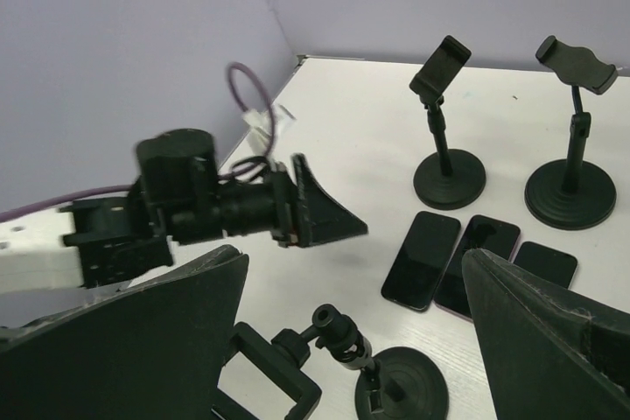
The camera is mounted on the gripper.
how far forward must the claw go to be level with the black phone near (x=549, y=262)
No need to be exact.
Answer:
7 in
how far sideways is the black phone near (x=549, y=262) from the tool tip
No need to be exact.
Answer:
right: 9 in
